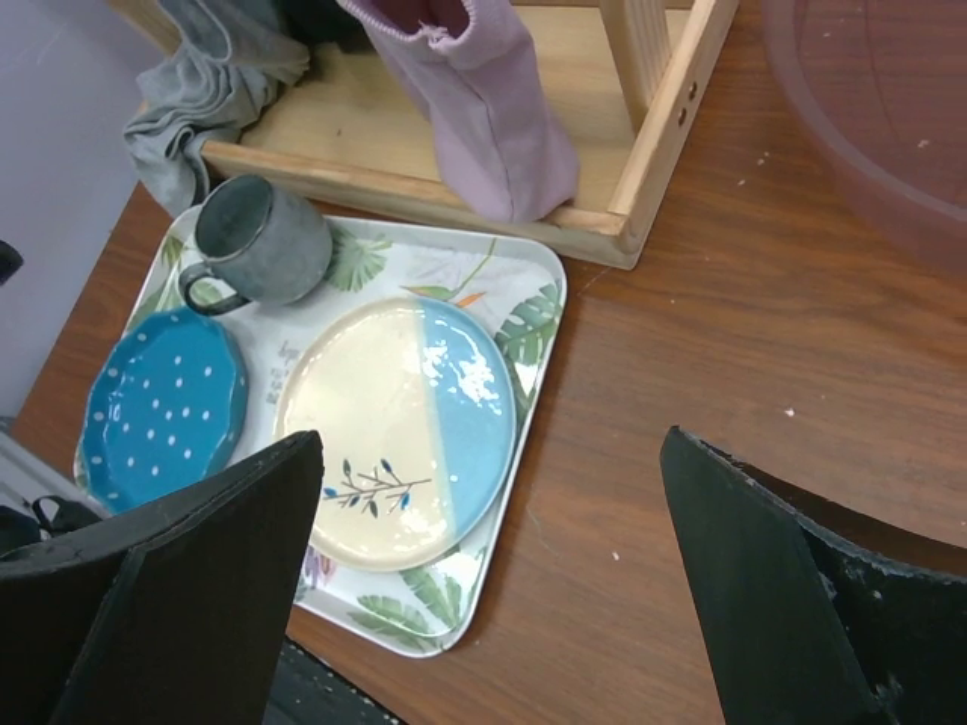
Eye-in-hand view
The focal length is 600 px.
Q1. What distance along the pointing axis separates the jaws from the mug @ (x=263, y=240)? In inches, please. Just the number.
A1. 11.1

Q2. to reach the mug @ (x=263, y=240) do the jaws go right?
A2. No.

